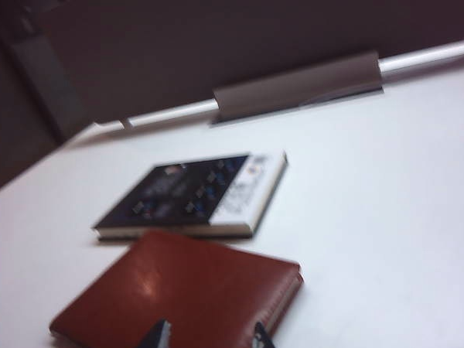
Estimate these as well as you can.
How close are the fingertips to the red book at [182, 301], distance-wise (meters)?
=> approx 0.242 meters
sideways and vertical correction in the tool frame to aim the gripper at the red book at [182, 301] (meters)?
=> Move the gripper 0.048 meters left and 0.178 meters down.
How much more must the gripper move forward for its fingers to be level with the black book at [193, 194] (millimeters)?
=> 343 millimeters.
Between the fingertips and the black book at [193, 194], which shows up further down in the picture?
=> The fingertips are further down in the picture.
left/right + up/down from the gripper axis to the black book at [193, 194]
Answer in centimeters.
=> It's 6.4 centimeters left and 18.4 centimeters down.
